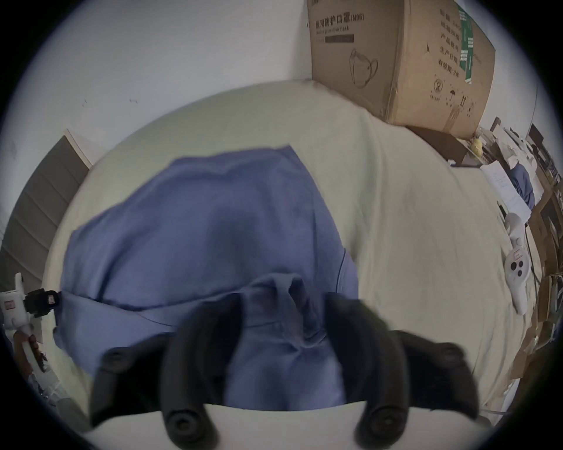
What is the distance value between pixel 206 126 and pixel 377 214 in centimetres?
41.7

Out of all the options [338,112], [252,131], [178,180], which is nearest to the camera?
[178,180]

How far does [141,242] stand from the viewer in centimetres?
16.6

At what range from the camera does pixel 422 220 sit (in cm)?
15.6

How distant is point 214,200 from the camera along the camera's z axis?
22.7 centimetres

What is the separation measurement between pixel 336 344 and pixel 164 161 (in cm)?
40.9

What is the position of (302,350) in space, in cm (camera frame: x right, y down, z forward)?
(2.0, 12.0, 13.0)

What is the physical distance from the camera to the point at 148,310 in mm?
156

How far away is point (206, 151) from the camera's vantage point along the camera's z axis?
269 millimetres

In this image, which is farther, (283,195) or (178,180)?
(178,180)

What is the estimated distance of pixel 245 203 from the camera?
212mm

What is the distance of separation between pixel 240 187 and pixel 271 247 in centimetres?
9.1

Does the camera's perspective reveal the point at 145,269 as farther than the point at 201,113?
No

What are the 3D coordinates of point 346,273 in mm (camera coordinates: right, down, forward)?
(55, 41, 132)

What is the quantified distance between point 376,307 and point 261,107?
0.483 metres

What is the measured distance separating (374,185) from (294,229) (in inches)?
4.79

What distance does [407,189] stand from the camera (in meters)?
0.182

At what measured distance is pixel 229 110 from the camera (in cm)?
38.9

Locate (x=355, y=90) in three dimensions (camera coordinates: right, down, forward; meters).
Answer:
(0.224, -0.408, 0.360)

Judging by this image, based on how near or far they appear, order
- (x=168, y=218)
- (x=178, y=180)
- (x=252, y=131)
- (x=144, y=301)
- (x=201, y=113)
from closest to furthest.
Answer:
(x=144, y=301), (x=168, y=218), (x=178, y=180), (x=252, y=131), (x=201, y=113)

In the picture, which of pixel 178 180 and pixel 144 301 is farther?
pixel 178 180

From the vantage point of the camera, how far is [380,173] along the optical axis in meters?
0.198

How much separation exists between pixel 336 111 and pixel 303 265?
37.6 centimetres
